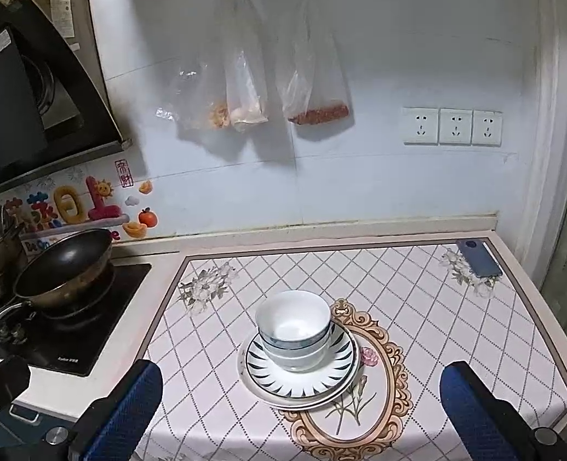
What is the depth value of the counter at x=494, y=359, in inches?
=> Maybe 18.6 inches.
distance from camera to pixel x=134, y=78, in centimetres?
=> Pixel x=134, y=78 sits about 70.1 centimetres away.
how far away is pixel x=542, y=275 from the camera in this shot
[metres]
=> Maybe 0.681 metres.
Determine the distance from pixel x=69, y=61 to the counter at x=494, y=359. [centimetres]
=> Around 98.7 centimetres.
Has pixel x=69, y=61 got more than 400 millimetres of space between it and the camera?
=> Yes.
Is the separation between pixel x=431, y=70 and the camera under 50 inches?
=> Yes.
